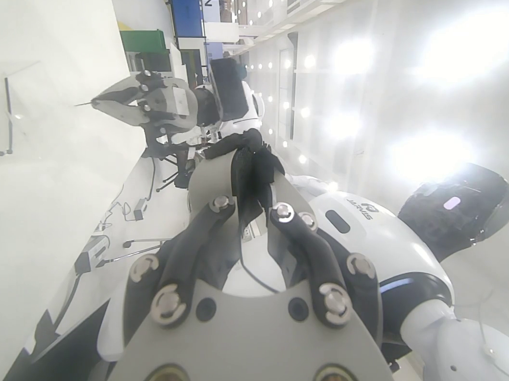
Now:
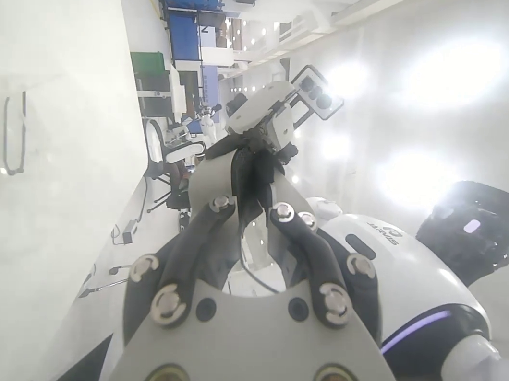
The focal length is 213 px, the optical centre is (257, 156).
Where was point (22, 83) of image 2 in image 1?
[2, 70]
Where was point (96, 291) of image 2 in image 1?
[111, 262]
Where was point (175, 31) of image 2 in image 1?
[176, 6]
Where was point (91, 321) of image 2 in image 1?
[110, 287]
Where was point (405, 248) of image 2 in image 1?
[379, 223]
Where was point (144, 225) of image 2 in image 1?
[154, 203]
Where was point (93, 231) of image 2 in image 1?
[89, 205]
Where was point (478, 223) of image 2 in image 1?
[458, 200]
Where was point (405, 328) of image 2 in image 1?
hidden
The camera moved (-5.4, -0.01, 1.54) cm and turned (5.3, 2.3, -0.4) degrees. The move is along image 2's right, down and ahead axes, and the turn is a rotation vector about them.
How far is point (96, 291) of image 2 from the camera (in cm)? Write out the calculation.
Same point in image 1: (111, 262)
Lens distortion: small
With the camera's turn undone = (111, 262) rotated by (-5.3, -2.3, 0.4) degrees = (89, 290)
Shift in x = 89 − 96 = -7 px, too small to triangulate
Estimated depth ≈ 160.5 cm
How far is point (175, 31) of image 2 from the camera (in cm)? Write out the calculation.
Same point in image 1: (176, 6)
Lens distortion: small
With the camera's turn undone = (176, 6) rotated by (-5.3, -2.3, 0.4) degrees = (172, 31)
Shift in x = 172 − 175 = -3 px, too small to triangulate
Estimated depth ≈ 481.1 cm
